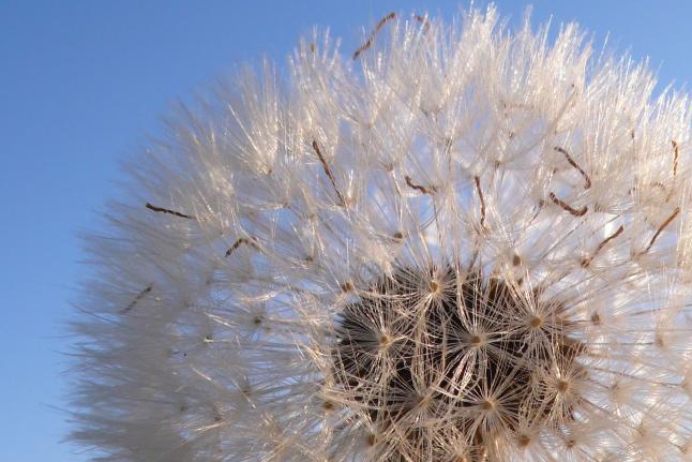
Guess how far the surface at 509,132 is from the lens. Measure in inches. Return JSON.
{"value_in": 4.4}
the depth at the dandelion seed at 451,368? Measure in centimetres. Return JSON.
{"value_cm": 10.8}
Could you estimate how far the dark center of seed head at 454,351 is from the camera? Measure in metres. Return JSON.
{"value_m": 0.108}
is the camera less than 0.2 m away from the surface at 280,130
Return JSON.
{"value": true}
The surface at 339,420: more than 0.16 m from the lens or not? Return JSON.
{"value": false}
